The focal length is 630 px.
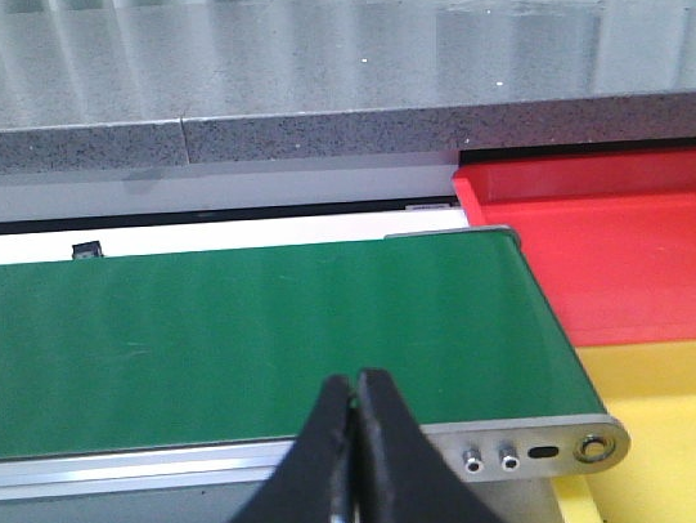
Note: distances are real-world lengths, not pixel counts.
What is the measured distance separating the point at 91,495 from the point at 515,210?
397 mm

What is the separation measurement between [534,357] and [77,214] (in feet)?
1.438

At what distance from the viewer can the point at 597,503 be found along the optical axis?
0.947 ft

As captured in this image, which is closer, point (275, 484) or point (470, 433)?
point (275, 484)

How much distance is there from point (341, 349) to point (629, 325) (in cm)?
21.0

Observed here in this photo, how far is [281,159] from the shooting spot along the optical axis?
0.517 m

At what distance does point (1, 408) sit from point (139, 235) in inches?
11.45

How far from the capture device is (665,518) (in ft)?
0.915

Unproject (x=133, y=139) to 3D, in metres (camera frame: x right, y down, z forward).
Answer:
(-0.171, -0.097, 0.507)

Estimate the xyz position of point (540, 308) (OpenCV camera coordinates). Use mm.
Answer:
(92, 22, 303)

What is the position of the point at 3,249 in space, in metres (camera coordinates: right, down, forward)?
(-0.288, -0.010, 0.536)

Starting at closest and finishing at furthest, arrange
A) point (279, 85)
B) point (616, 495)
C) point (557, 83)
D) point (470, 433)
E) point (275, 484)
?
point (275, 484) < point (470, 433) < point (616, 495) < point (557, 83) < point (279, 85)

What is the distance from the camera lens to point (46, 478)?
0.805ft

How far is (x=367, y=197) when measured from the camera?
1.825 ft

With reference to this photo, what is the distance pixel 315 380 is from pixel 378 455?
187mm

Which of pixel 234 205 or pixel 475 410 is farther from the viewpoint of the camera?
pixel 234 205

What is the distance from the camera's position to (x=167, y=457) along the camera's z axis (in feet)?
0.797

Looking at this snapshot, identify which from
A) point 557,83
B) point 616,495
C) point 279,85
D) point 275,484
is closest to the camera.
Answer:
point 275,484

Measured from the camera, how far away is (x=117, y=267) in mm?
358

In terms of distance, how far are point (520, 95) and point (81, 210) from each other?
0.384 m

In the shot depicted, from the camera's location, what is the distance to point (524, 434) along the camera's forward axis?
0.239 metres

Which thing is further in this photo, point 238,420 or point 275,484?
point 238,420

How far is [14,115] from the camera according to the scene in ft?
1.753
